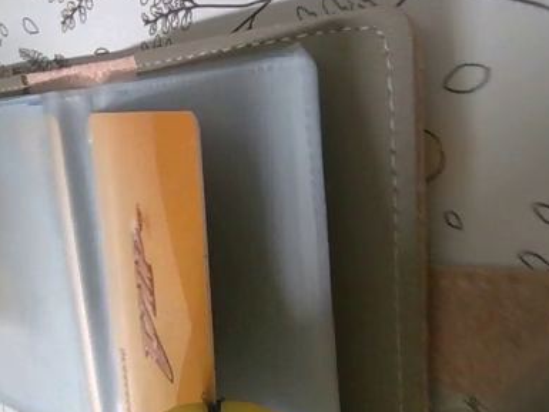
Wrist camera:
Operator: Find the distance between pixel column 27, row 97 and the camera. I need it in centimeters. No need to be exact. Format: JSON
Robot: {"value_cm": 13}
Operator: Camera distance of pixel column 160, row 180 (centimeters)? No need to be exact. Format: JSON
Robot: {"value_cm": 10}
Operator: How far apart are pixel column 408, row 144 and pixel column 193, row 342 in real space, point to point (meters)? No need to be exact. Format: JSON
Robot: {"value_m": 0.05}
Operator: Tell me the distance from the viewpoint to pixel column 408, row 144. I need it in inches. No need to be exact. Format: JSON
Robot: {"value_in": 4}
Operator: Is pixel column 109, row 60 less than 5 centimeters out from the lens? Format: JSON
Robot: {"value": false}
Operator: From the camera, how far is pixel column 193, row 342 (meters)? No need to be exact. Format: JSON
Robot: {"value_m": 0.10}
